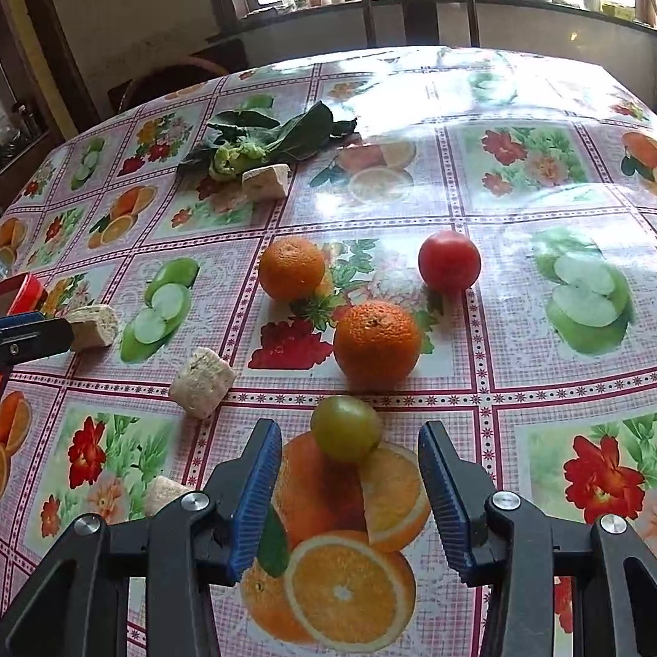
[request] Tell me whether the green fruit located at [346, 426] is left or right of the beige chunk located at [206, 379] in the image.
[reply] right
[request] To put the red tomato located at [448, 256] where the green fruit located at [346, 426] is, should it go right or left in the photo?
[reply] left
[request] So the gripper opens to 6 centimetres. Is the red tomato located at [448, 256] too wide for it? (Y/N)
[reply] N
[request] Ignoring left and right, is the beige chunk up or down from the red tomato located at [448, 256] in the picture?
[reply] down
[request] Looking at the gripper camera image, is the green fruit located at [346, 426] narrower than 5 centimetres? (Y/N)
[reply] Y
